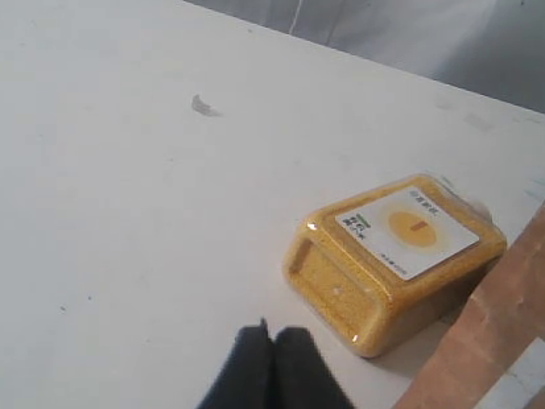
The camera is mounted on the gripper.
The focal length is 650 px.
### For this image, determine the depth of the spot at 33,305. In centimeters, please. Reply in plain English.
The spot at 33,305 sits 33.5 centimeters from the camera.

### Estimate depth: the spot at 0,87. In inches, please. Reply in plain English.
The z-distance from the camera to the spot at 0,87 is 18.9 inches.

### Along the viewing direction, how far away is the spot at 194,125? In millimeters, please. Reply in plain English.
The depth of the spot at 194,125 is 520 millimeters.

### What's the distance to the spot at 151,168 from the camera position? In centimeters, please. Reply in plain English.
From where the picture was taken, the spot at 151,168 is about 45.8 centimeters away.

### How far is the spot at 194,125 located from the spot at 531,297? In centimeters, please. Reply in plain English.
Going straight from the spot at 194,125 to the spot at 531,297 covers 32.2 centimeters.

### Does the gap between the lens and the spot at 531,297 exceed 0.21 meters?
yes

